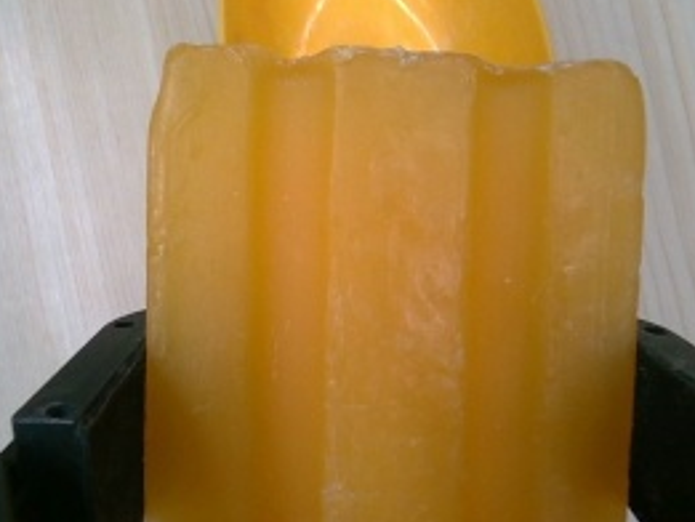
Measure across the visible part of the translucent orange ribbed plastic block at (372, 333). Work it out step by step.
True size ≈ 6.4 cm
Opposite edges: (150, 330), (635, 337)
Apparent size = √((635 − 150)² + (337 − 330)²) = 485 px
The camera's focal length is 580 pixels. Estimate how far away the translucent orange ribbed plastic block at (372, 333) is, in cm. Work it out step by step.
Distance from the camera = focal length × true size / apparent size = 580 × 6.4 / 485 = 7.7 cm
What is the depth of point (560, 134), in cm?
7.4
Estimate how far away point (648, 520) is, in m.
0.080
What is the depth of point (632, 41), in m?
0.192
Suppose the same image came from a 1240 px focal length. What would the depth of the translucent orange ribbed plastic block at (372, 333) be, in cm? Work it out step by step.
Distance from the camera = focal length × true size / apparent size = 1240 × 6.4 / 485 = 16.4 cm
